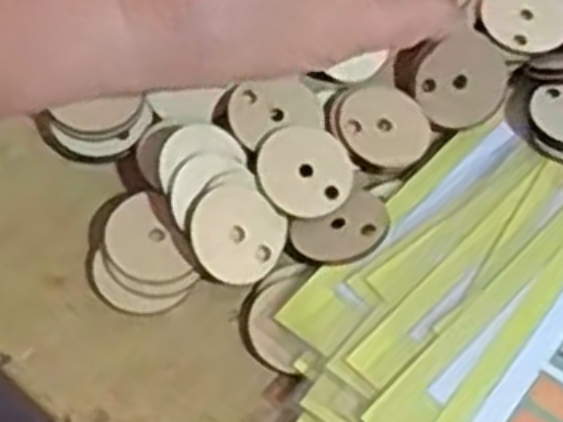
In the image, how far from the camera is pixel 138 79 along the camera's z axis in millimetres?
315

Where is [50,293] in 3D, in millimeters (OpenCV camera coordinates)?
(-80, 29, 362)

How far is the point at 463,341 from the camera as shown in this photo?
34.2 cm

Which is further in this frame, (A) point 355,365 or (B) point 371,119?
(B) point 371,119

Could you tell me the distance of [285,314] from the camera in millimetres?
352

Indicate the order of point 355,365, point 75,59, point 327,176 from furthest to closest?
point 327,176, point 355,365, point 75,59

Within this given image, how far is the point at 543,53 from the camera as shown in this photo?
397 mm

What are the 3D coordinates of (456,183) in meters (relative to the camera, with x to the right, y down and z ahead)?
(0.064, -0.010, 0.378)

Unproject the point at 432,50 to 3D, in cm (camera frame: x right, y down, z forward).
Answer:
(5.7, -6.1, 39.7)

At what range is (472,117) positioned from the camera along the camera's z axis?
0.391 metres

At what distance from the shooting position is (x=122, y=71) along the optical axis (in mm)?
313

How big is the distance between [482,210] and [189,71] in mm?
120

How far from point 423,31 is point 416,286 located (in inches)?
3.40

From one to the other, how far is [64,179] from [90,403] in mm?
86

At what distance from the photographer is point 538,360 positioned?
33.7cm

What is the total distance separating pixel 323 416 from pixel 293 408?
0.43 inches

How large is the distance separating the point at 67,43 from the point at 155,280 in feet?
0.299

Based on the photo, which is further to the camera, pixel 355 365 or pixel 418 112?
pixel 418 112

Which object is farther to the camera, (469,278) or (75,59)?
(469,278)

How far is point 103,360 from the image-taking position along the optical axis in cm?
34.9

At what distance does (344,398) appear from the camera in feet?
1.095

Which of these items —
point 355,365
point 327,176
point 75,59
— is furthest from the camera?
point 327,176

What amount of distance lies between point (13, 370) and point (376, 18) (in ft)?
0.545
